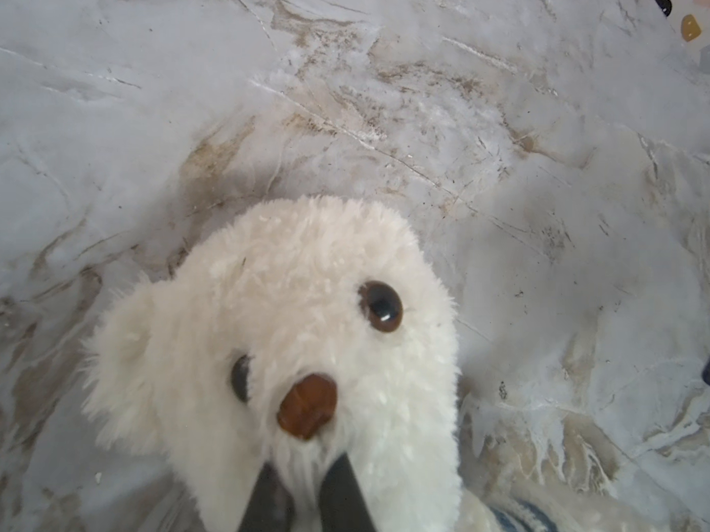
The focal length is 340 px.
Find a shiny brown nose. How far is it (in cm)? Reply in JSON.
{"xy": [306, 406], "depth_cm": 8.6}
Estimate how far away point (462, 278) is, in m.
0.215
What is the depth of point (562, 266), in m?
0.238
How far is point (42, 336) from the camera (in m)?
0.152
